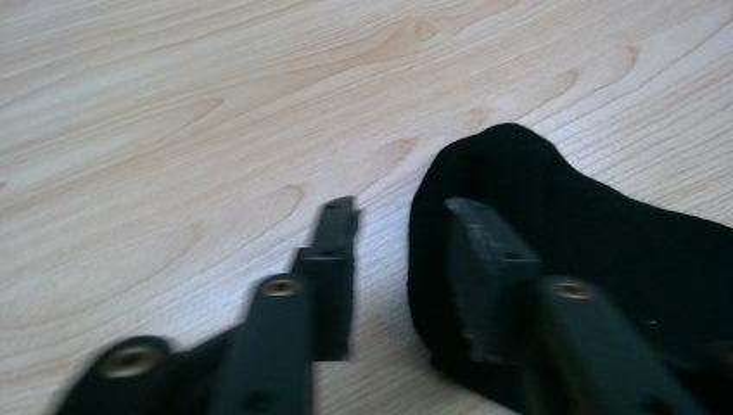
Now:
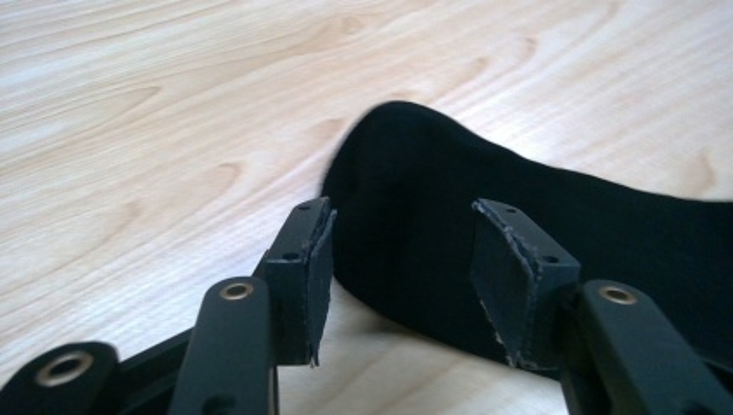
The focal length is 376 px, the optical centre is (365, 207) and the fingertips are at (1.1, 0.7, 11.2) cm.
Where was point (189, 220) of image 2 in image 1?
[251, 247]
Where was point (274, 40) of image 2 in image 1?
[340, 47]
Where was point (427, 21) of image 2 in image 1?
[510, 26]
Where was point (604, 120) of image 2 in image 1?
[724, 147]
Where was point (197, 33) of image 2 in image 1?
[262, 39]
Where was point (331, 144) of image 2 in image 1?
[403, 167]
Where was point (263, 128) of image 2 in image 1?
[329, 147]
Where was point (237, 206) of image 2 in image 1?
[301, 234]
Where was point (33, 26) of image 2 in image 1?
[105, 33]
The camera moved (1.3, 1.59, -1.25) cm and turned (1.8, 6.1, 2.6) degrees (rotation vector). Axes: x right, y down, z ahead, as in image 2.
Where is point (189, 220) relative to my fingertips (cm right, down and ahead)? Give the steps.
Match in image 1: (251, 247)
Lens distortion: small
Corrected for the turn = (251, 247) rotated by (-1.8, -6.1, -2.6) degrees = (207, 267)
Parallax in y = 267 − 220 = 47 px
Pixels from centre = 267 − 207 = 60 px
Depth = (focal length × move down − pixels from centre × move ahead) ÷ parallax = (376 × 1.59 − 60 × (-1.25)) ÷ 47 = (597.84 − (-75)) ÷ 47 = 672.84 ÷ 47 = 14.3 cm
Right of the camera = (x − centre x) × depth ÷ focal length = (189 − 365) × 14.3 ÷ 376 = -6.7 cm
Down from the camera = (y − centre y) × depth ÷ focal length = (220 − 207) × 14.3 ÷ 376 = 0.5 cm
Offset = (right, down, depth) − fingertips = (-6.7, 0.5, 14.3) − (1.1, 0.7, 11.2) = (-7.8, -0.2, 3.1) cm
If I closed now, would that point be between the fingertips? no
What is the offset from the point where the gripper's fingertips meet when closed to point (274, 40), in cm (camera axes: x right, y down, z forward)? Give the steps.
Match in image 1: (340, 47)
Lens distortion: small
Corrected for the turn = (340, 47) rotated by (-1.8, -6.1, -2.6) degrees = (293, 61)
Parallax in y = 61 − 40 = 21 px
Pixels from centre = 61 − 207 = -146 px
Depth = (focal length × move down − pixels from centre × move ahead) ÷ parallax = (376 × 1.59 − (-146) × (-1.25)) ÷ 21 = (597.84 − 182.5) ÷ 21 = 415.34 ÷ 21 = 19.8 cm
Right of the camera = (x − centre x) × depth ÷ focal length = (274 − 365) × 19.8 ÷ 376 = -4.8 cm
Down from the camera = (y − centre y) × depth ÷ focal length = (40 − 207) × 19.8 ÷ 376 = -8.8 cm
Offset = (right, down, depth) − fingertips = (-4.8, -8.8, 19.8) − (1.1, 0.7, 11.2) = (-5.9, -9.5, 8.6) cm
If I closed now, would that point be between the fingertips? no
